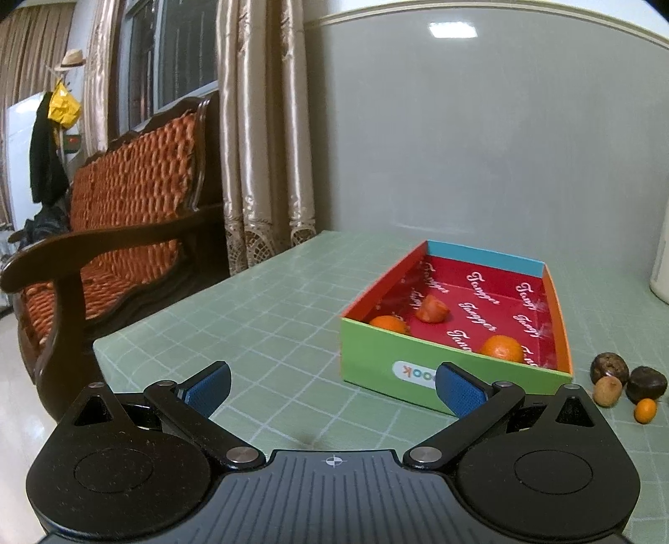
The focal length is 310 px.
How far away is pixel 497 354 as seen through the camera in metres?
0.212

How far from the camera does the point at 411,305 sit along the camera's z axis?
0.348 metres

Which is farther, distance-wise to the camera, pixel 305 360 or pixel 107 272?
pixel 107 272

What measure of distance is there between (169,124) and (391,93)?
2.139 ft

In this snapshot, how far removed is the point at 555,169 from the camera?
443 mm

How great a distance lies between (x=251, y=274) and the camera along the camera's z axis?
45.0 centimetres

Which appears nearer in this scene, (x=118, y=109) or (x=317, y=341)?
(x=317, y=341)

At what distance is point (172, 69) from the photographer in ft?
3.365

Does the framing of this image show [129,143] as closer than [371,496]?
No

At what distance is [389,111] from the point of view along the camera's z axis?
57.5cm

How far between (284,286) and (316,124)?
1.520 feet

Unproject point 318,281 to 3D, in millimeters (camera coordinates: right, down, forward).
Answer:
(-20, -10, 424)

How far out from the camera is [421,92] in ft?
1.717

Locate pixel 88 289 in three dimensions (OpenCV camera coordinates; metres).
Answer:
(-0.807, 0.002, 0.800)

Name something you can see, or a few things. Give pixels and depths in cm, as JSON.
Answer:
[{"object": "box", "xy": [373, 355], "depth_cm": 21.1}]

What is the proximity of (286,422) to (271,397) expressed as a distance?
0.029m

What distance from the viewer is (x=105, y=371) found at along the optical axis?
0.263 meters

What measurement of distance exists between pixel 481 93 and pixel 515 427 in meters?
0.609
